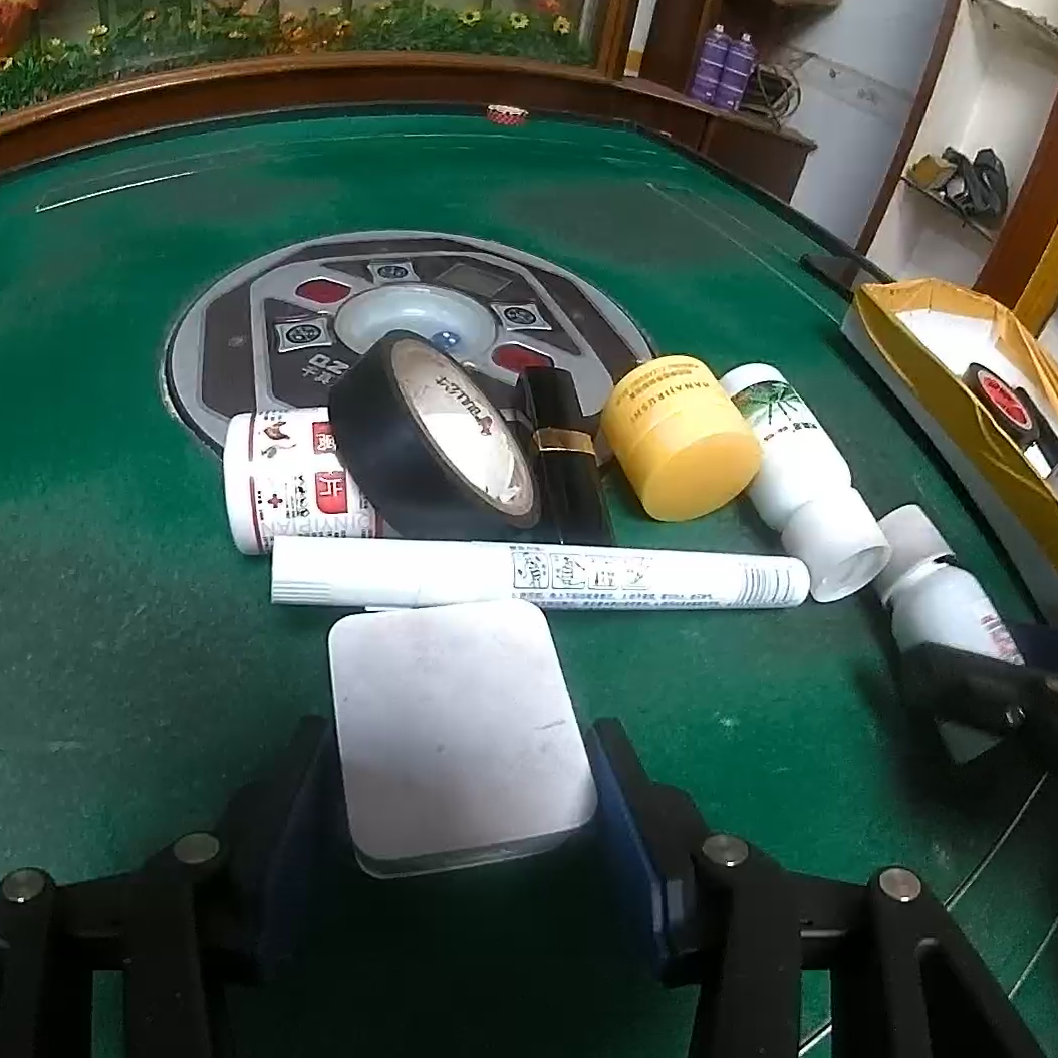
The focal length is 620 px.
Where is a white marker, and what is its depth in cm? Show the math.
Pixel: (538, 576)
Endpoints: (540, 606), (542, 544)
Apparent span = √((542 - 540)² + (606 - 544)²) = 62 px
True span ≈ 1.3 cm
Depth = focal length × true span / apparent span = 620 × 1.3 / 62 = 13.0 cm
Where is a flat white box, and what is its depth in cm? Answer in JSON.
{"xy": [463, 742], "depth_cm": 10.7}
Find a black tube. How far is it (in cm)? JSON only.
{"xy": [568, 461], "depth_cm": 16.2}
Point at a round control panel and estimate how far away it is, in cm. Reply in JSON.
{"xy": [408, 310], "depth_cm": 22.9}
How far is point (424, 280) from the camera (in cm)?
24.6
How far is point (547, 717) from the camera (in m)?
0.111
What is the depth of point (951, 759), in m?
0.137
